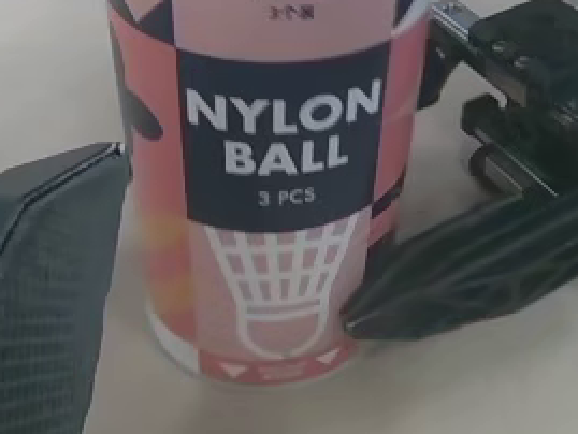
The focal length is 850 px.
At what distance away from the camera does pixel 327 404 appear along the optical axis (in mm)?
213

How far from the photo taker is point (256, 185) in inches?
6.68

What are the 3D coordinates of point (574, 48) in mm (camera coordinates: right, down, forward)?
(80, -47, 228)

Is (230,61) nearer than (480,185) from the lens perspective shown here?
Yes

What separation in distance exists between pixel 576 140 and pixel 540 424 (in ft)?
0.24

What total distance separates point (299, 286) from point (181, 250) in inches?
1.08

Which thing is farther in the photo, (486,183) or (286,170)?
(486,183)

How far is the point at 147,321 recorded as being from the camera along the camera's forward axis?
22.8 cm

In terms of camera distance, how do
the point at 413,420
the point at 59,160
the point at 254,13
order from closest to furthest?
the point at 59,160 < the point at 254,13 < the point at 413,420

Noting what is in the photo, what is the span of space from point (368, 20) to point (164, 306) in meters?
0.09

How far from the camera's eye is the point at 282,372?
0.21m

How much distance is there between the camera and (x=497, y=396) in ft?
0.71

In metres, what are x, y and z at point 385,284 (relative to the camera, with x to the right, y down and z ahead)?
(0.023, 0.016, 0.203)

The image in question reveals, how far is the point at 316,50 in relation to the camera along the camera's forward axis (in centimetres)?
15.1

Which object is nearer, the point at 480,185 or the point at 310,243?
the point at 310,243

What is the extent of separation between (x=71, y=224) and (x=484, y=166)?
20.0cm

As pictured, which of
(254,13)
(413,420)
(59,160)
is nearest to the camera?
(59,160)

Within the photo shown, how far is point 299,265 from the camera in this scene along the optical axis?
18.6cm

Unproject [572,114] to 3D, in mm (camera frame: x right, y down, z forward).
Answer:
(75, -27, 218)

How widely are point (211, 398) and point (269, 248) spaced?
5.1cm

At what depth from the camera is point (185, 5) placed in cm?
14.5

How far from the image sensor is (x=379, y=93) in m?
0.17
